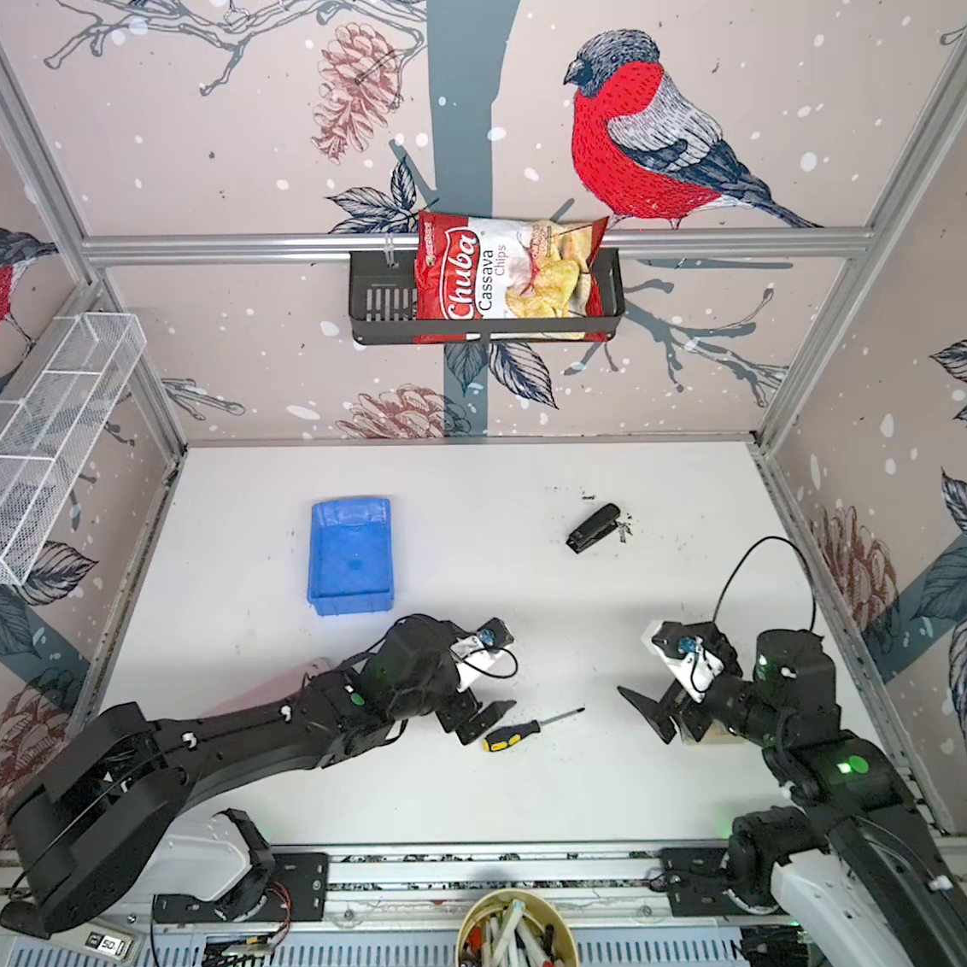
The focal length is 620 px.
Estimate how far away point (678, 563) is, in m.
1.050
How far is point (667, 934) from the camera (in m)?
0.734
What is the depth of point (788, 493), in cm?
120.7
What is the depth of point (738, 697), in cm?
65.6
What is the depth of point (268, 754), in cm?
52.1
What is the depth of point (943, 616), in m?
0.839
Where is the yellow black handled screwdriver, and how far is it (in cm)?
(508, 736), 84.4 cm
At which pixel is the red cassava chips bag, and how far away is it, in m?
(481, 278), 0.893 m
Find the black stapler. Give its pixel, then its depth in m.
(602, 523), 1.060 m
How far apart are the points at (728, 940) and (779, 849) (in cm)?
16.5
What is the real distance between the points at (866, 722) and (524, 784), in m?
0.502
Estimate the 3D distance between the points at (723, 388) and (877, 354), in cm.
25.6
